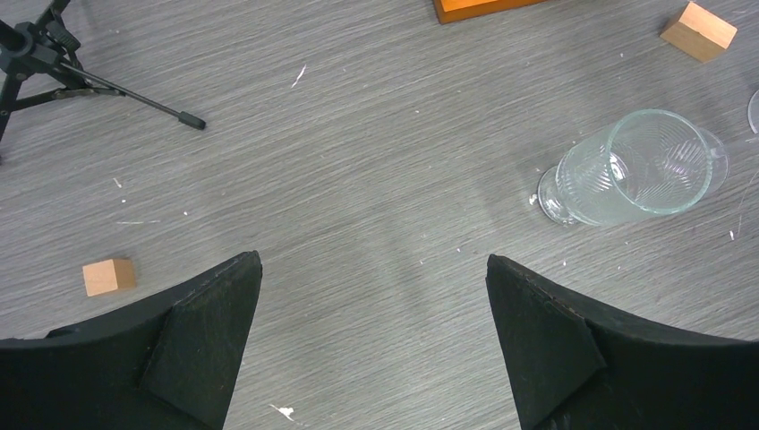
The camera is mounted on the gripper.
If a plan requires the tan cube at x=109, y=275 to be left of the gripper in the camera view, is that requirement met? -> Yes
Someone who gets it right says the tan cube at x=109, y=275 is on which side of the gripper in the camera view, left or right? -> Left
